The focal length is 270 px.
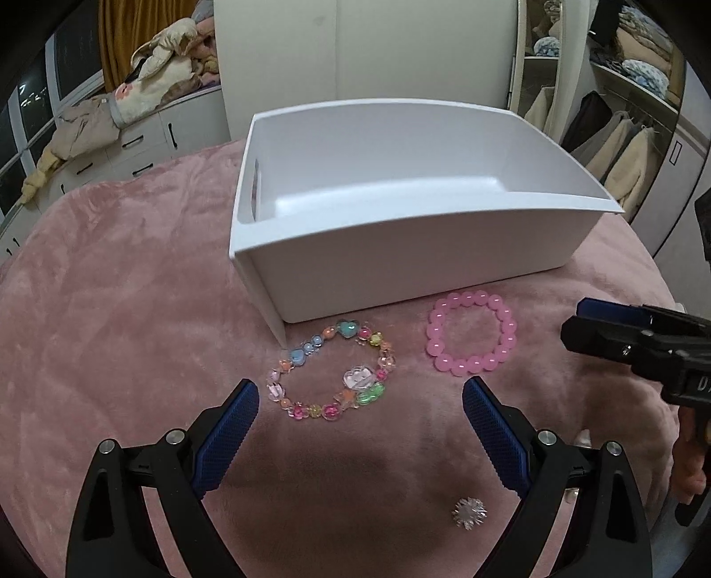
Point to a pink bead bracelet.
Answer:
(470,334)

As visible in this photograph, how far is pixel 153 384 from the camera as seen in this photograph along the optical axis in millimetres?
142

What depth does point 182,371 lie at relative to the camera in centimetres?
15.3

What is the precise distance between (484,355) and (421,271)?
0.074 metres

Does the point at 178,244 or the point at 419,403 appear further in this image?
the point at 178,244

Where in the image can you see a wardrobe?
[622,133]

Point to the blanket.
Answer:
[111, 311]

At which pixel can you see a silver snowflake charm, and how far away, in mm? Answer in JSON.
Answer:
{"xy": [468, 513], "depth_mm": 114}

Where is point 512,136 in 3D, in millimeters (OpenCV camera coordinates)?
(182, -200, 236)

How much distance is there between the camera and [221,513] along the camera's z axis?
0.108m

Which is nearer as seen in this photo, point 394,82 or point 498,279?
point 498,279

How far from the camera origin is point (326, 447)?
0.139 m

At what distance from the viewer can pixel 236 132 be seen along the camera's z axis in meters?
0.739

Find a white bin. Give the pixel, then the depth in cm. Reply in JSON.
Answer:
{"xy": [400, 248], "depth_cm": 14.1}

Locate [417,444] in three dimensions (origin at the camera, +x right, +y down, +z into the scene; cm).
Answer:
(3.5, 8.1, 14.3)

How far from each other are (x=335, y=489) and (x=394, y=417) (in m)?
0.055

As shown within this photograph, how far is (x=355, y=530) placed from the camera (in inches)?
4.37

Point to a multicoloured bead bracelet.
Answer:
(331, 371)

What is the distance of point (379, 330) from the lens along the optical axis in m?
0.187

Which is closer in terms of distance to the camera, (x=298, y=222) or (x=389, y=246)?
(x=298, y=222)

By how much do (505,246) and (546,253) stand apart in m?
0.063

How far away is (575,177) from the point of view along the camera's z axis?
0.176 meters

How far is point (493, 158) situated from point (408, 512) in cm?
36.0
